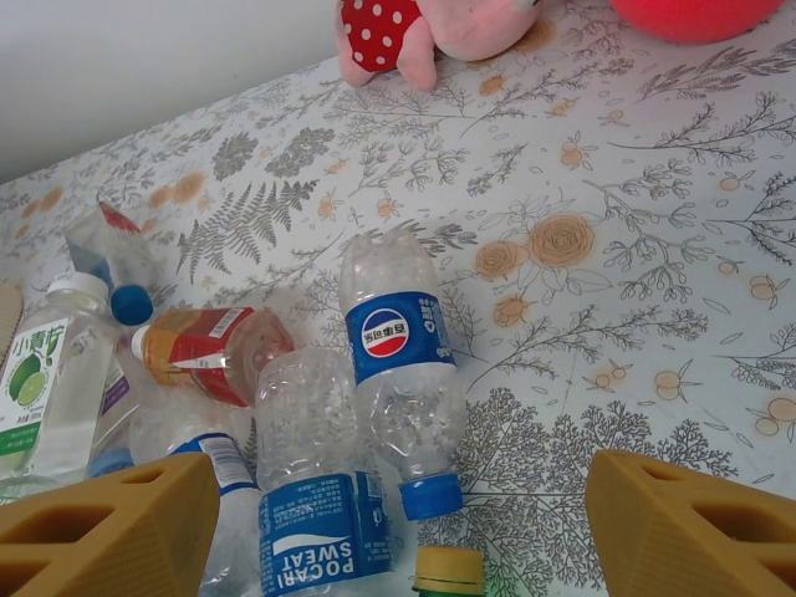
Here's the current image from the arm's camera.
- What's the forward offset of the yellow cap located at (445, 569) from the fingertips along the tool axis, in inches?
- roughly 2.6 in
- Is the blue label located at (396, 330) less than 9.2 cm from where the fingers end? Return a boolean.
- false
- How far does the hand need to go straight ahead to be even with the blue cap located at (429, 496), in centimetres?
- roughly 10.1 cm
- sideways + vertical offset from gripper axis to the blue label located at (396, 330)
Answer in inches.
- left by 0.1 in; down by 2.2 in
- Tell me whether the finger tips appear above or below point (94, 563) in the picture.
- above
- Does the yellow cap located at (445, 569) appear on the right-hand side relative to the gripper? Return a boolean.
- true
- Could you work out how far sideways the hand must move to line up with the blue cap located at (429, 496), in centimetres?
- right by 1.4 cm
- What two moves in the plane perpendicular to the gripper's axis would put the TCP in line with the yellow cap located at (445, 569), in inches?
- right by 0.8 in; down by 4.9 in
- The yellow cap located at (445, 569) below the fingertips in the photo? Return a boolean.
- true
